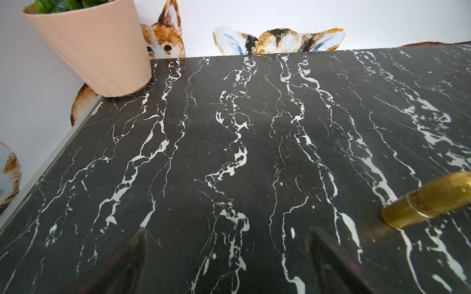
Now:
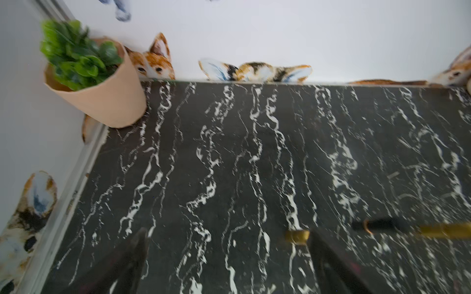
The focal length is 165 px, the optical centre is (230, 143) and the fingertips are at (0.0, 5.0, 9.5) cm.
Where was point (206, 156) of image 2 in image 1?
[229, 120]
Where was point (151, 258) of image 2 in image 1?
[145, 264]
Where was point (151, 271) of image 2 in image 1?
[144, 290]
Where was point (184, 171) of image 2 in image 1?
[200, 137]
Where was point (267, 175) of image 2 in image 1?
[321, 136]
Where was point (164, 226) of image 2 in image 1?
[170, 210]
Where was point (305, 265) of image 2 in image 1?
[443, 270]
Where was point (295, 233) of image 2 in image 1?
[398, 211]
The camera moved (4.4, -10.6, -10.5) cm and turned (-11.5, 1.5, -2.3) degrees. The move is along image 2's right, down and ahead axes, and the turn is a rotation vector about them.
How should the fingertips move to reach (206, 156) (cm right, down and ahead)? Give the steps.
Same point in image 1: (229, 120)
Lens distortion: small
Without the rotation = (229, 120) rotated by (11.5, -1.5, 2.3) degrees = (226, 85)
Shift in y = 85 − 156 = -71 px
Pixels from centre = 85 − 143 = -58 px
Depth = (focal length × move down − pixels from centre × move ahead) ÷ shift = (165 × (-10.6) − (-58) × (-10.5)) ÷ (-71) = (-1749 − 609) ÷ (-71) = -2358 ÷ (-71) = 33.2 cm
Right of the camera = (x − centre x) × depth ÷ focal length = (206 − 230) × 33.2 ÷ 165 = -4.8 cm
Down from the camera = (y − centre y) × depth ÷ focal length = (156 − 143) × 33.2 ÷ 165 = 2.6 cm
Offset = (right, down, depth) − fingertips = (-4.8, 2.6, 33.2) − (0.0, 5.0, 9.5) = (-4.8, -2.4, 23.7) cm
If I closed now, would that point be between the fingertips? no
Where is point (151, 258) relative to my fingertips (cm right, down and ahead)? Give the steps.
Same point in image 1: (145, 264)
Lens distortion: small, but non-square pixels can throw off triangulation
Depth ≈ 26.1 cm
Right of the camera ≈ -12.5 cm
Down from the camera ≈ 17.1 cm
Offset = (right, down, depth) − fingertips = (-12.5, 17.1, 26.1) − (0.0, 5.0, 9.5) = (-12.5, 12.1, 16.6) cm
If I closed now, would that point be between the fingertips? no
